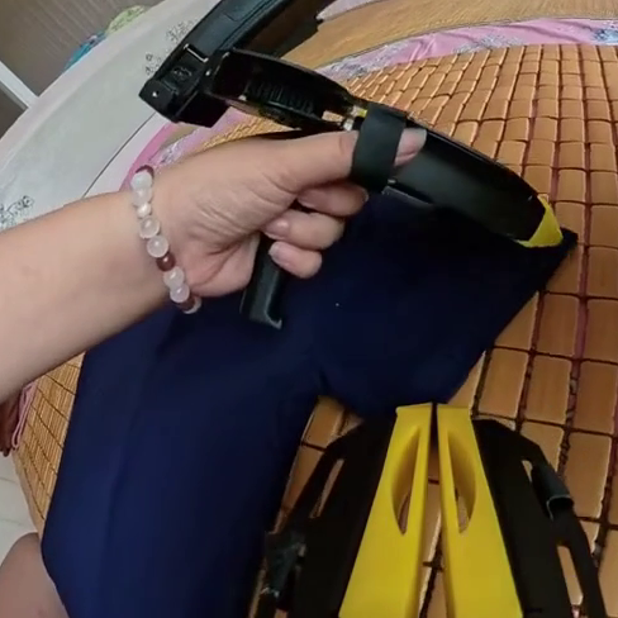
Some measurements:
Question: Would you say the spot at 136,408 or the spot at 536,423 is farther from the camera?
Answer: the spot at 136,408

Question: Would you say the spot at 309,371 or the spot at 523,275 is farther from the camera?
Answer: the spot at 309,371

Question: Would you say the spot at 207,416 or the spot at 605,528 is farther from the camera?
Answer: the spot at 207,416

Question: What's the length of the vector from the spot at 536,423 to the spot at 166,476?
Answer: ~238 mm

